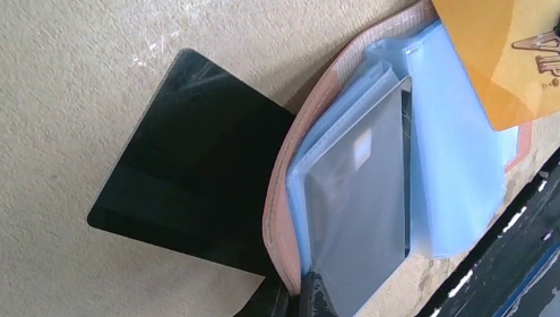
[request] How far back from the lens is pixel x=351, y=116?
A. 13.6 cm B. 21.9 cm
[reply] A. 13.6 cm
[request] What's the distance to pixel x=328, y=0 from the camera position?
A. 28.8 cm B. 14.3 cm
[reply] B. 14.3 cm
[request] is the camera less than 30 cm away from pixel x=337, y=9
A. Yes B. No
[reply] A. Yes
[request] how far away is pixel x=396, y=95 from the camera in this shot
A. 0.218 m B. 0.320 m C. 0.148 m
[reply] C. 0.148 m
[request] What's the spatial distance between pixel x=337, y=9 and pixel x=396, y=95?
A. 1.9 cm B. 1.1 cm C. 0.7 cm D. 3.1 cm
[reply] D. 3.1 cm
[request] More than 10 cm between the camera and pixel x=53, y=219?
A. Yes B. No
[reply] A. Yes
